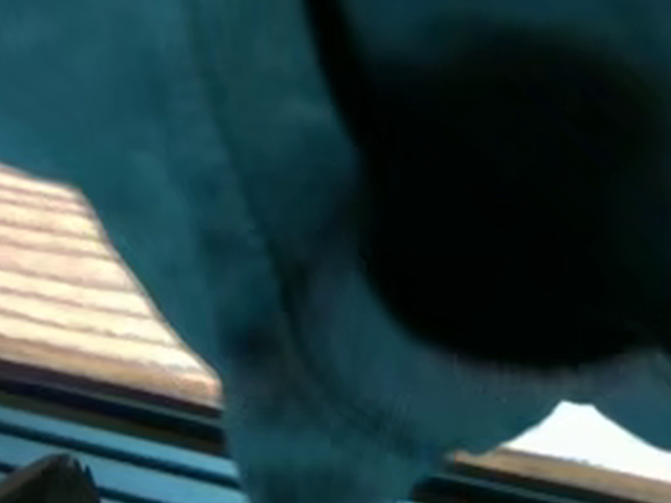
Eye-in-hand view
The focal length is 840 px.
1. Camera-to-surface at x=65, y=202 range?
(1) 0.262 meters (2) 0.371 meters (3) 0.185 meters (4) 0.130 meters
1
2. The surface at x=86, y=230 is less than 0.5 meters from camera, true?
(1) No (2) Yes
2
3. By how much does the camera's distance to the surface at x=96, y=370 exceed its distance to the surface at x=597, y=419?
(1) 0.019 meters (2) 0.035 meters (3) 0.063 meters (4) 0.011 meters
3
